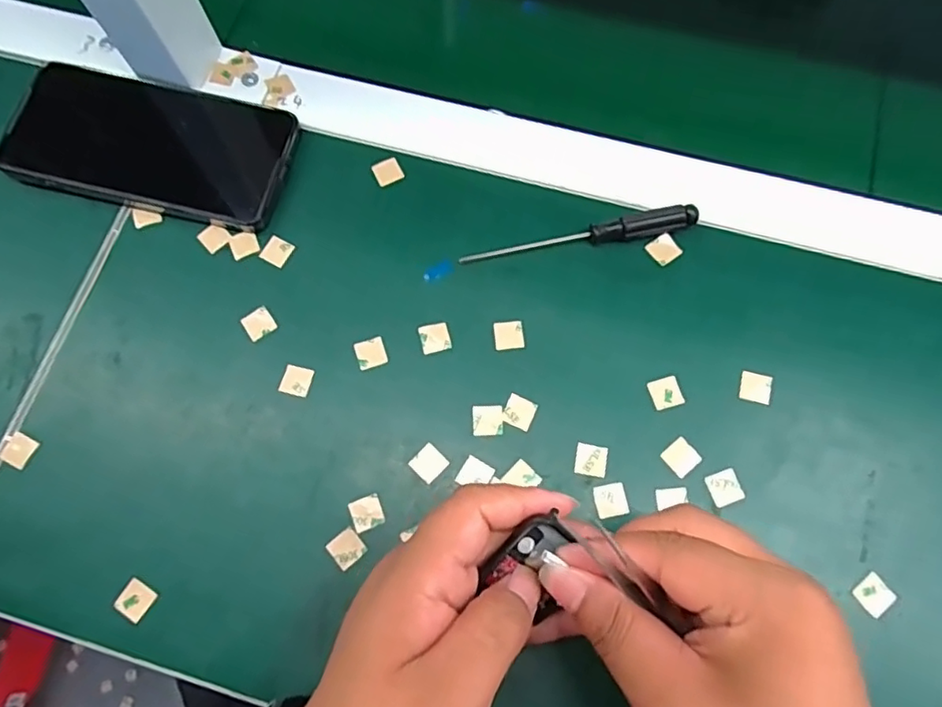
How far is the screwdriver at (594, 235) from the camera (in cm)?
33.2
